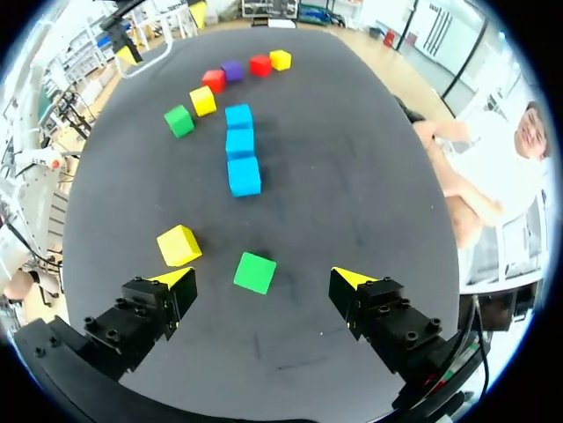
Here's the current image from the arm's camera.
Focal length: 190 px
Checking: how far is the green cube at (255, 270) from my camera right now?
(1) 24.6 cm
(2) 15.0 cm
(2) 15.0 cm

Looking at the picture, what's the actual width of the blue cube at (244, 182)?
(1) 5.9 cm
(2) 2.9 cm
(2) 2.9 cm

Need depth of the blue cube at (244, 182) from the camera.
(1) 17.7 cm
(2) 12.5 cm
(1) 17.7 cm

